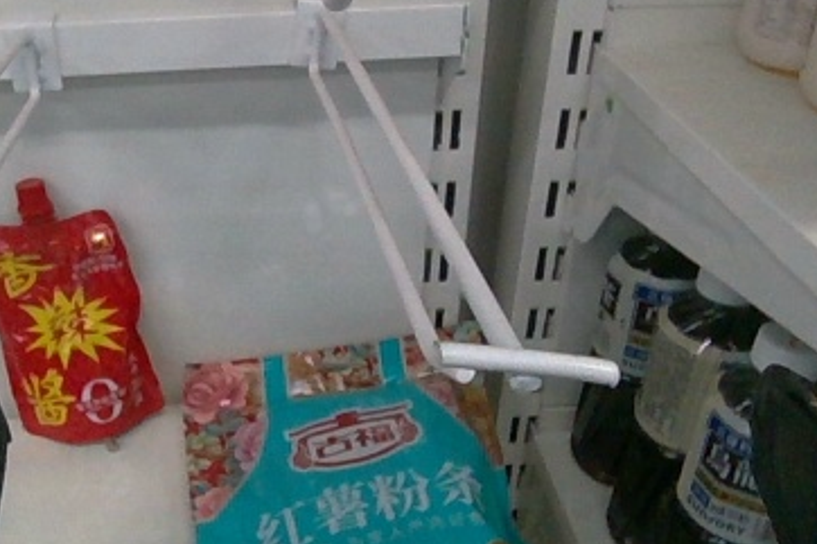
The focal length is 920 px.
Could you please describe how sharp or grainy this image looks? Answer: The image is somewhat soft and grainy.
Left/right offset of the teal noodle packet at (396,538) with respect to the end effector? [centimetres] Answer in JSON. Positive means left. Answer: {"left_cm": -4.5}
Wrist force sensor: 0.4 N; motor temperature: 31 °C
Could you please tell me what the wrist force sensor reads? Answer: The wrist force sensor reads 0.4 N.
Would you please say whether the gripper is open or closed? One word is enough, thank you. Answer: Open
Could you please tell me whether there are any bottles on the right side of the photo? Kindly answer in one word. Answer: Yes
